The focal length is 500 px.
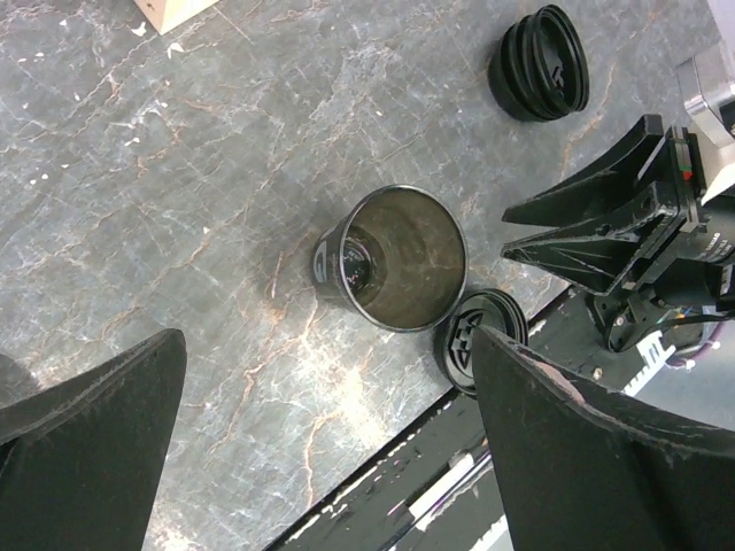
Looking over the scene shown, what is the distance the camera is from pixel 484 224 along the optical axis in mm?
443

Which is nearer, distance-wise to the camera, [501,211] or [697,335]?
[501,211]

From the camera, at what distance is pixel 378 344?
0.393 metres

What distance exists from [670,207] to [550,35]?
0.236 meters

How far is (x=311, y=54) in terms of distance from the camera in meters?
0.378

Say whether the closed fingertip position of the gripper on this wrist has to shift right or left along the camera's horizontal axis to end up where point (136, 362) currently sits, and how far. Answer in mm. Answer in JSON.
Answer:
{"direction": "left", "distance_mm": 40}

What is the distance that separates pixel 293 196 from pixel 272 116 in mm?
61

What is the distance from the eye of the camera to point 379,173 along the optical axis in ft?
1.312

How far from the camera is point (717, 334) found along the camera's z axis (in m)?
0.569

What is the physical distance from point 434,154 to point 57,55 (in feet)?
0.932

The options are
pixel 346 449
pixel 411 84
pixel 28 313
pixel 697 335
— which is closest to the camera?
pixel 28 313

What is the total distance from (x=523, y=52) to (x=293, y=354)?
30.3cm

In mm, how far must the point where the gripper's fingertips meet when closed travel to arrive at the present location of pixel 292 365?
222

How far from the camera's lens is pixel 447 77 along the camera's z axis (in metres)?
0.433

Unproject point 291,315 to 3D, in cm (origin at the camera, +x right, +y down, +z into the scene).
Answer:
(-5.7, 2.9, 36.2)

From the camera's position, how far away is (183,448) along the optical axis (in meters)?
0.325

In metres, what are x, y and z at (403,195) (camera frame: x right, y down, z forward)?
(0.022, -0.049, 0.310)

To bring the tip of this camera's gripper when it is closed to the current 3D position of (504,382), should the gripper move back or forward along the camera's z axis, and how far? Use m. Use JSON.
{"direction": "back", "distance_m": 0.026}

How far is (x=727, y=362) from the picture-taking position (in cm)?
58.4

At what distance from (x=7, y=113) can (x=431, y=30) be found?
32.8cm

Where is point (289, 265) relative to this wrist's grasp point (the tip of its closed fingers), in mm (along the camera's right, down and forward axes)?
(-45, -26, 215)

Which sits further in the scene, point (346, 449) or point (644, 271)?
point (346, 449)

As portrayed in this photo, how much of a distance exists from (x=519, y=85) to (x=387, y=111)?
11.3cm

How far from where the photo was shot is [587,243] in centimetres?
35.5

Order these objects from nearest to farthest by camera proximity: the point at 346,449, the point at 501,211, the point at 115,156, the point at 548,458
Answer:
the point at 548,458 < the point at 115,156 < the point at 346,449 < the point at 501,211

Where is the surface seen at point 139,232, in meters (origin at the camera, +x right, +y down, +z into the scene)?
(-0.151, -0.029, 0.319)

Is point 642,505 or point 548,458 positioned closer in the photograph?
point 642,505
